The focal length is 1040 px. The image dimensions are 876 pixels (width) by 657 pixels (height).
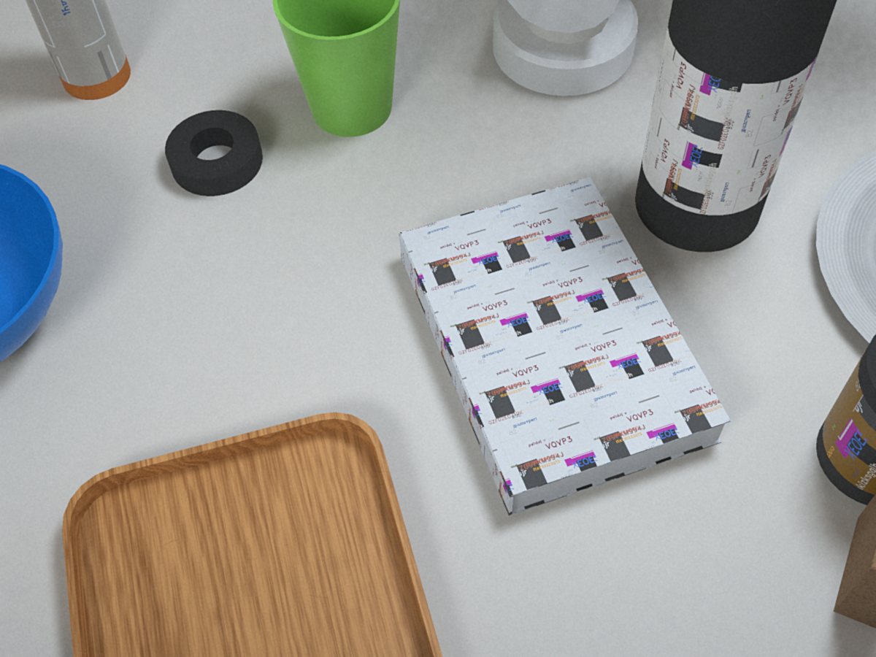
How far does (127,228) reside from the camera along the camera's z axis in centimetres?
74.5

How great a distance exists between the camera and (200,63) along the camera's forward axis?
0.837 meters

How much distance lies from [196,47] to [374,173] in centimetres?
20.5

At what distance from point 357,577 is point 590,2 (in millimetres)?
424

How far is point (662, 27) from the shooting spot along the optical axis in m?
0.843

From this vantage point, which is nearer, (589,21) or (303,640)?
(303,640)

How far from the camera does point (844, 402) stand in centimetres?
58.4

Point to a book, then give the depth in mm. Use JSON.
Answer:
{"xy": [558, 344], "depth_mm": 647}

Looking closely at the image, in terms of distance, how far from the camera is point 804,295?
695mm

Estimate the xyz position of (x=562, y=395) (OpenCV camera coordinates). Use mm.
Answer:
(75, 40, 627)

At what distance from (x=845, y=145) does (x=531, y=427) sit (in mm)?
346

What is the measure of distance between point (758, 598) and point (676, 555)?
0.163ft

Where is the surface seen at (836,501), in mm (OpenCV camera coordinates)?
(235, 101, 614)

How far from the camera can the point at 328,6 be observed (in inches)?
30.16

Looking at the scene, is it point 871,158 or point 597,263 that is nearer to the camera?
point 597,263

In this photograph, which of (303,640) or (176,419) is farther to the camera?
(176,419)

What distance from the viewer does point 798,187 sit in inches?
29.40

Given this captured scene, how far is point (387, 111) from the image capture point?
789mm
